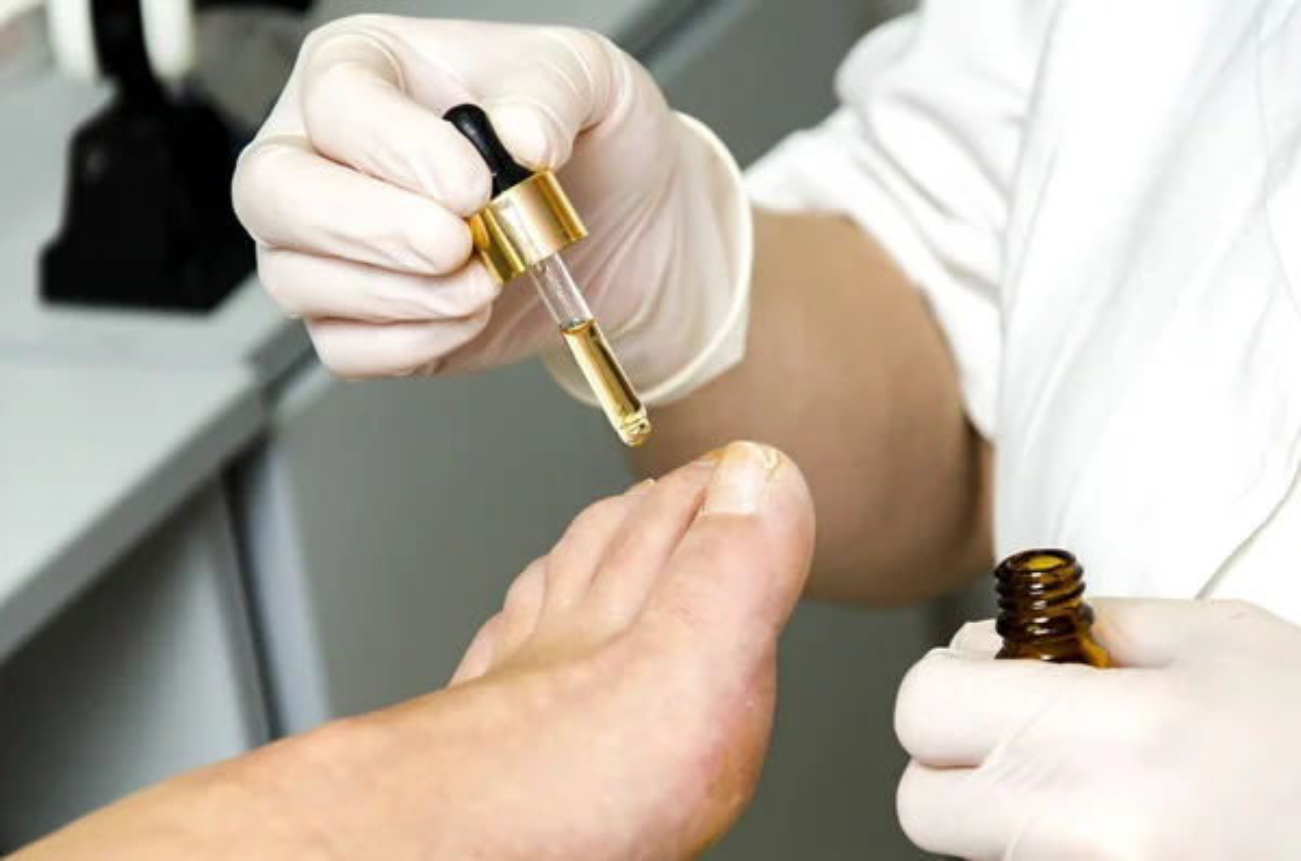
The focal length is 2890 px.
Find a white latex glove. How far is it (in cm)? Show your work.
Position in the image: (421, 181)
Edge pixels: (243, 155), (746, 259)
Size in the image = sqrt((746 - 243)^2 + (259 - 155)^2) = 514 px
Physical size: about 12.0 cm
Distance from the camera = focal length * physical size / size in the image = 2890 * 12.0 / 514 = 67.5 cm
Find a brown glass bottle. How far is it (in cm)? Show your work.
Position in the image: (1046, 610)
Edge pixels: (1015, 554), (1076, 662)
Size in the image = sqrt((1076 - 1015)^2 + (662 - 554)^2) = 124 px
Physical size: about 2.4 cm
Distance from the camera = focal length * physical size / size in the image = 2890 * 2.4 / 124 = 55.9 cm
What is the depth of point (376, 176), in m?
0.642
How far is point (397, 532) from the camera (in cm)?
91.2
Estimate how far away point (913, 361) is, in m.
0.793
